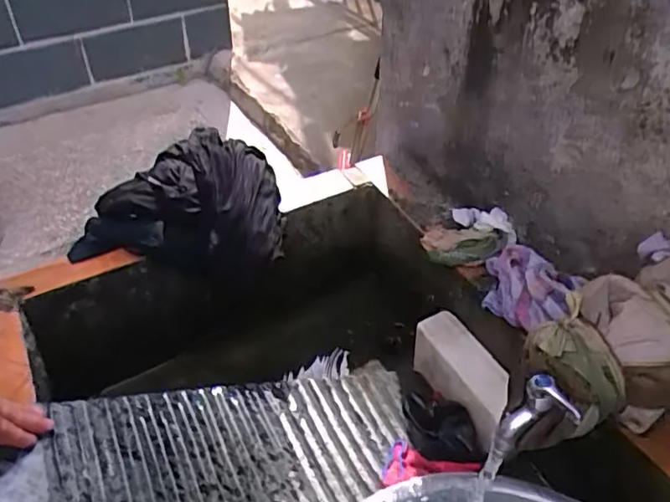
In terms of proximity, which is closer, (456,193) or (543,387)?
(543,387)

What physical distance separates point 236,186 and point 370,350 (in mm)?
444

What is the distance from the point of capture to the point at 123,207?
34.19 inches

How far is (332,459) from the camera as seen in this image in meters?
0.76

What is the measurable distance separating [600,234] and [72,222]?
1626mm

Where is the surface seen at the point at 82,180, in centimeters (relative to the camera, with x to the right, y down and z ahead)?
(-84.9, -23.8, 202.2)

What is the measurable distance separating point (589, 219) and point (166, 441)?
1.900 feet

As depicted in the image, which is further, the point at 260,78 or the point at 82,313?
the point at 260,78

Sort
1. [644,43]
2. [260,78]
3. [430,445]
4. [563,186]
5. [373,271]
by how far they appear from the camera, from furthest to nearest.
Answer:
1. [260,78]
2. [373,271]
3. [430,445]
4. [563,186]
5. [644,43]

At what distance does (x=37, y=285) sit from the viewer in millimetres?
828

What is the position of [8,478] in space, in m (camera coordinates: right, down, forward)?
(-0.309, 0.216, 0.569)

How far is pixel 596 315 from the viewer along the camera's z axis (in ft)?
1.70

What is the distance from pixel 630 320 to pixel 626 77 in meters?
0.27

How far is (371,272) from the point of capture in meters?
1.07

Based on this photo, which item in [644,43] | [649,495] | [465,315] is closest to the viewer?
[644,43]

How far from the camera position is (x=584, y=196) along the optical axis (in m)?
0.74

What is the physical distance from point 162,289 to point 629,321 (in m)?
0.66

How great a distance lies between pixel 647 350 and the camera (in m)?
0.49

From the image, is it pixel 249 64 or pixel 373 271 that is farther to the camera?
pixel 249 64

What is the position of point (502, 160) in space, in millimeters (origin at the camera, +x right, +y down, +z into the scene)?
(241, -130, 862)

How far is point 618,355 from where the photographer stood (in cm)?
50.1

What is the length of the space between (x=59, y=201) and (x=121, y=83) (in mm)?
693

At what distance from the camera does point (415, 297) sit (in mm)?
1053
